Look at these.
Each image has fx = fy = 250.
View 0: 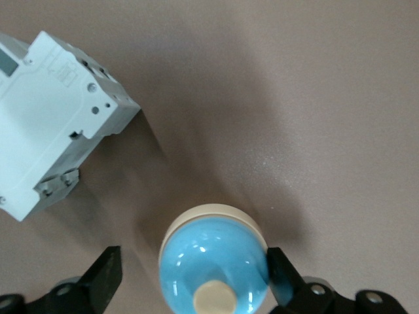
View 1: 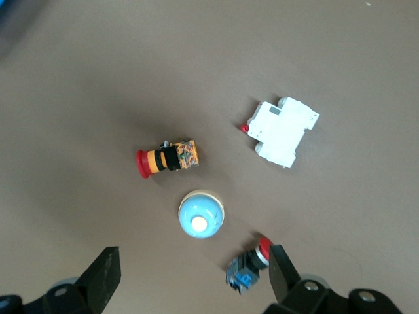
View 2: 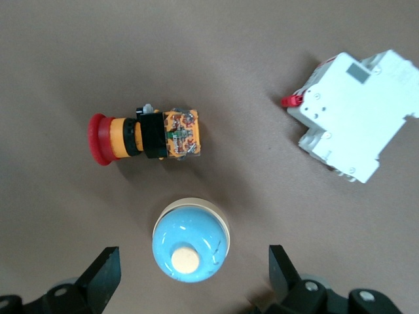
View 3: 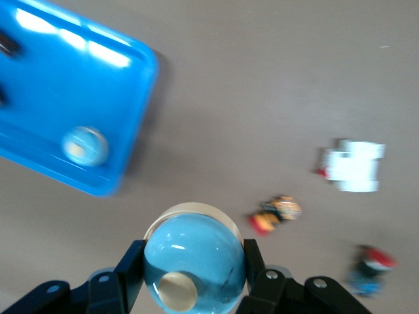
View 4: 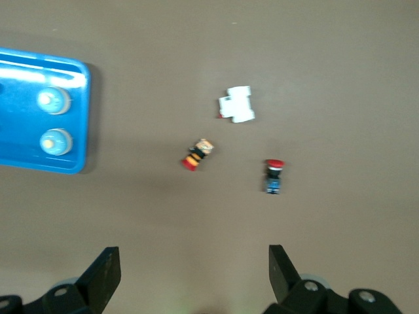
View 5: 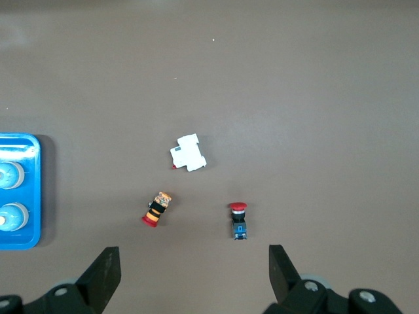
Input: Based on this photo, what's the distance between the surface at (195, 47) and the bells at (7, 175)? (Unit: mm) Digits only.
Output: 512
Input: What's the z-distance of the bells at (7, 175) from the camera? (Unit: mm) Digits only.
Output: 556
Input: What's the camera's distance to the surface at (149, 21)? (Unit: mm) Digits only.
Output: 594
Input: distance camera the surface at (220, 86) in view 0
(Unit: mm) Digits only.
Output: 138
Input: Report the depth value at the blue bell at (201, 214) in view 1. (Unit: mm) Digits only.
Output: 323
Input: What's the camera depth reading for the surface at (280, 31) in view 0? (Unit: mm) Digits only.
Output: 133
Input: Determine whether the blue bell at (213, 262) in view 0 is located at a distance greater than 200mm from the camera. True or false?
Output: False
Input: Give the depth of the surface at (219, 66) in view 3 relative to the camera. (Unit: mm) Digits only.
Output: 400
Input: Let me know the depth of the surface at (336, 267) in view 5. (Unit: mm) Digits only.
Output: 595
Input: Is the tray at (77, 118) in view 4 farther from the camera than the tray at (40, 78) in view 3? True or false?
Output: True
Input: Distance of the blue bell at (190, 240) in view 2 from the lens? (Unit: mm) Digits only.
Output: 181
